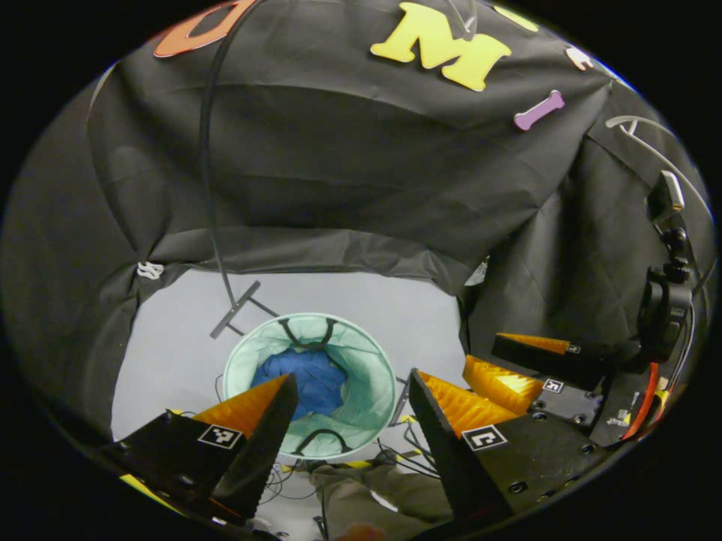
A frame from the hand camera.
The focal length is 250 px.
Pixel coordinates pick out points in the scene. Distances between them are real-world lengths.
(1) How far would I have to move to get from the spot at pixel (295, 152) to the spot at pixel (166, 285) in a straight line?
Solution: Approximately 31.6 inches.
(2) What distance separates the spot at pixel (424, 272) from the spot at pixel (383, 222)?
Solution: 15.8 inches or so.
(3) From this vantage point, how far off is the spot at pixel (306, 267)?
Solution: Depth: 37.3 inches.
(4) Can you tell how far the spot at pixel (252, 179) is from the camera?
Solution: I'd say 22.0 inches.
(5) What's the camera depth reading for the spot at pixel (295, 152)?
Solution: Around 20.2 inches.
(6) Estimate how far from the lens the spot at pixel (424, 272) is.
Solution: About 41.6 inches.
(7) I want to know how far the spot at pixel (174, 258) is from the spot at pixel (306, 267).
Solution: Around 22.4 inches, point to point.
